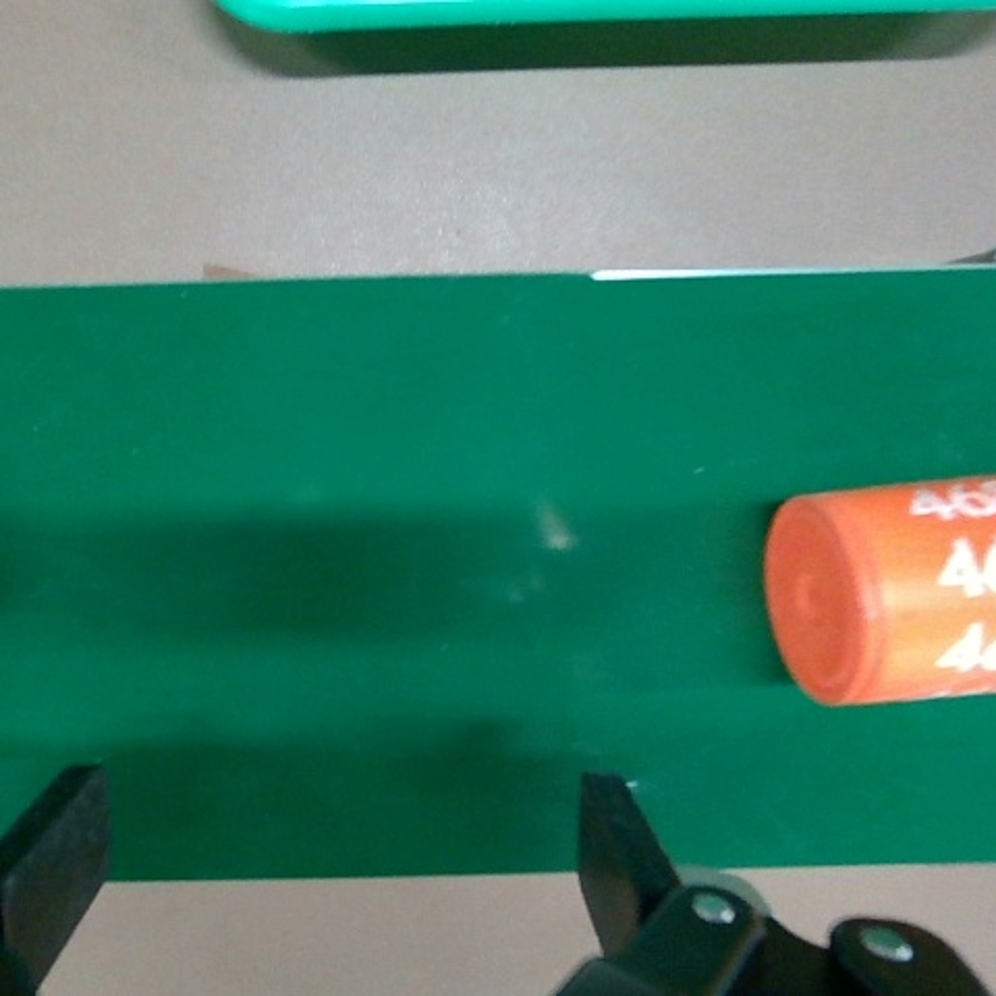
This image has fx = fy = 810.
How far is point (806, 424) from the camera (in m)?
0.188
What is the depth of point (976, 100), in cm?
24.4
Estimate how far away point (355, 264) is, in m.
0.252
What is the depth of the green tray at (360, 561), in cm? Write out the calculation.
Real span ≈ 14.5 cm
Edge pixels: (392, 281), (403, 872)
Apparent span = √((403 - 392)² + (872 - 281)²) = 591 px
Distance = focal length × real span / apparent span = 810 × 14.5 / 591 = 19.9 cm
